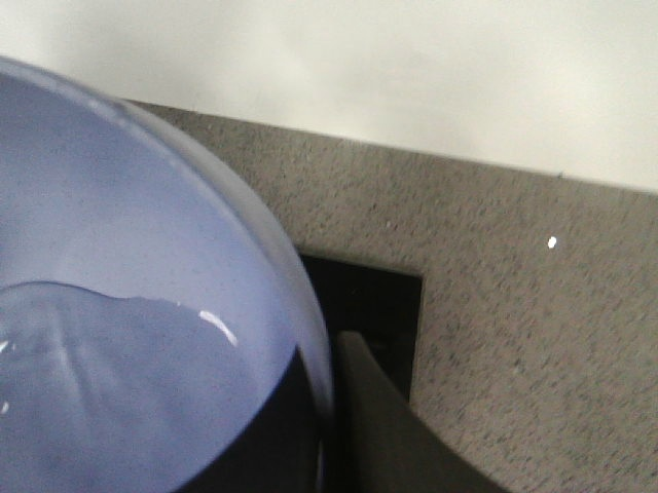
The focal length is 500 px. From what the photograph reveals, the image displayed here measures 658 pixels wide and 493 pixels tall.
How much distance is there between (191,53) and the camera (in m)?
0.35

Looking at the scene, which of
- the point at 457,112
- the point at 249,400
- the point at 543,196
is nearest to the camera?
the point at 249,400

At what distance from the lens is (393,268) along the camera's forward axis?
371 mm

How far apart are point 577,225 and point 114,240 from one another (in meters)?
0.36

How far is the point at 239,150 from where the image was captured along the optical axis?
15.89 inches

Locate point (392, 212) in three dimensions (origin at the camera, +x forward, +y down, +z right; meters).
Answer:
(0.392, -0.018, 0.046)

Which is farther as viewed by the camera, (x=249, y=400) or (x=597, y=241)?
(x=597, y=241)

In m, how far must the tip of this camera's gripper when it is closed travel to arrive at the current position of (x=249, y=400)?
0.04

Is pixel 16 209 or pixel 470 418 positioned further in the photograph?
pixel 470 418

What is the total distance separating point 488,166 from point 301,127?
15.6 centimetres

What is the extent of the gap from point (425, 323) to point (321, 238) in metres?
0.10

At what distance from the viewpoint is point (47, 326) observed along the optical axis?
0.16 metres

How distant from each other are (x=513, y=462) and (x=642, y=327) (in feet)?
0.47

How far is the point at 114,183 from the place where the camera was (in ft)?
0.45

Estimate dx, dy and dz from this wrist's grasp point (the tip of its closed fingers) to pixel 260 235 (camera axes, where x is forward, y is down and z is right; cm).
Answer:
(1.0, -3.2, -1.9)

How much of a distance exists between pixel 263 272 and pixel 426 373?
0.797 ft

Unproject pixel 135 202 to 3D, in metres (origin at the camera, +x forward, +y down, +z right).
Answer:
(0.140, -0.009, -0.055)

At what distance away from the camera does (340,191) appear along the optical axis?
1.298ft

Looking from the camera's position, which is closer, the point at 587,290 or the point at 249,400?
the point at 249,400

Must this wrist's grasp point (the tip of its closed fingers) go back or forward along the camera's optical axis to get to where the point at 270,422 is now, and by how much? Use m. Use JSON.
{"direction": "back", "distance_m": 0.039}

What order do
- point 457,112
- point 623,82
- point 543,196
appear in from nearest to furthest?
point 623,82 → point 457,112 → point 543,196

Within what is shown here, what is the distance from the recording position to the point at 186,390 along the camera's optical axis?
0.15m

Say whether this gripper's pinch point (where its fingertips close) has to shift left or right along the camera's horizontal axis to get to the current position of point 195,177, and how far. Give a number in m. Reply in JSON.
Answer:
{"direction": "left", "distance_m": 0.035}

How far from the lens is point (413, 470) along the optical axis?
6.5cm

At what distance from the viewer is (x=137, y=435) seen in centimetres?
15.4

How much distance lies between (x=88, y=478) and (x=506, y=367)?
10.84 inches

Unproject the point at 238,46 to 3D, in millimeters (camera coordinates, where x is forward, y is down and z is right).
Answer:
(335, -125, -63)
